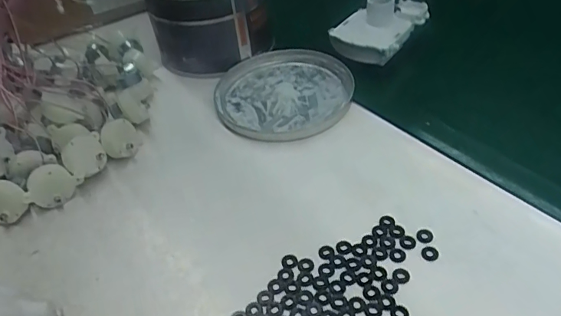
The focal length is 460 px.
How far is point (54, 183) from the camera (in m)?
0.353
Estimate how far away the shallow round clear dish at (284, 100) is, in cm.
44.8
